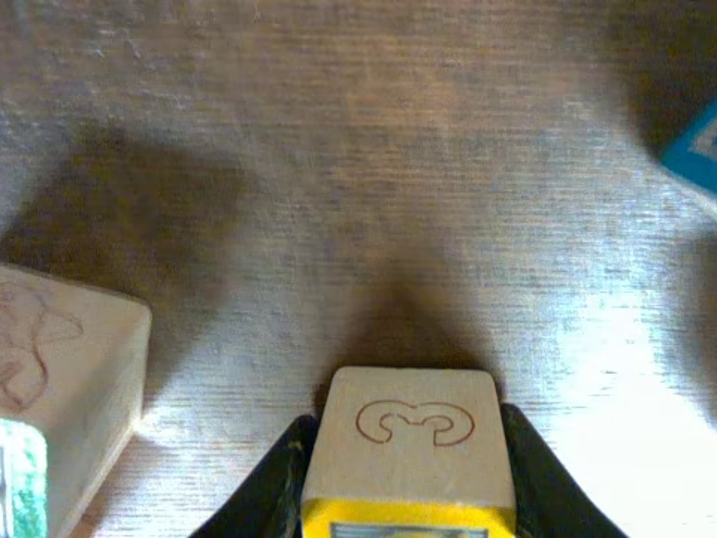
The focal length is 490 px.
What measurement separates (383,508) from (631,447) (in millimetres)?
61

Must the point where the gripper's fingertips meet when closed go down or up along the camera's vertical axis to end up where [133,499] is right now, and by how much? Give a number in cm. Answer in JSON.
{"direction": "down", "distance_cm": 1.9}

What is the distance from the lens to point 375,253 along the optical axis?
0.082m

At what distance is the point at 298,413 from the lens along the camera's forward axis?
9.9cm

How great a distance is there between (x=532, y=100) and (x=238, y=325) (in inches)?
2.47

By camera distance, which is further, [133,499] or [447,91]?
[133,499]

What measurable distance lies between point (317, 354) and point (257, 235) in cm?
2.6

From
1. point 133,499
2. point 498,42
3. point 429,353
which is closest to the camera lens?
point 498,42

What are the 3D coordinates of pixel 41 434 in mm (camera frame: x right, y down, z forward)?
(-40, 21, 64)

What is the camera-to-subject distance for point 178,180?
79mm

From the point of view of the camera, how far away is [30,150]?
7.9 centimetres

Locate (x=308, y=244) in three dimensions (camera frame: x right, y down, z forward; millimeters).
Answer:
(-8, -4, 83)

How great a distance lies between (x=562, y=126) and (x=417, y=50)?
0.024 meters

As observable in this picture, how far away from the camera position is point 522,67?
6.8 cm

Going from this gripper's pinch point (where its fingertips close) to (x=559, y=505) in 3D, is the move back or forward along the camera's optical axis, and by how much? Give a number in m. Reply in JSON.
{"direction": "back", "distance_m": 0.037}

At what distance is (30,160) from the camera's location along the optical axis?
0.260 ft

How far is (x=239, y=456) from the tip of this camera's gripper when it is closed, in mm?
34

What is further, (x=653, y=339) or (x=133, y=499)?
(x=133, y=499)

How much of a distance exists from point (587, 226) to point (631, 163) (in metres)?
0.012

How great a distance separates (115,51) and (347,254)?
0.045 meters

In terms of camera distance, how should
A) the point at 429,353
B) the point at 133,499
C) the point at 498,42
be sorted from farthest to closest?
1. the point at 133,499
2. the point at 429,353
3. the point at 498,42

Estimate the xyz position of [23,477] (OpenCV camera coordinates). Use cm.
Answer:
(-4.5, 2.8, 6.8)

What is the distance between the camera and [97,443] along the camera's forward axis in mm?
81

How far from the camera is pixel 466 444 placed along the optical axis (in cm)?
7.4

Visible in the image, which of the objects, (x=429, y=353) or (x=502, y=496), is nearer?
(x=502, y=496)

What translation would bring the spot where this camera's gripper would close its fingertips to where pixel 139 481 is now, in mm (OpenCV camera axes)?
(-55, 14, 16)

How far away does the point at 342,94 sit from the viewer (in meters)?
0.071
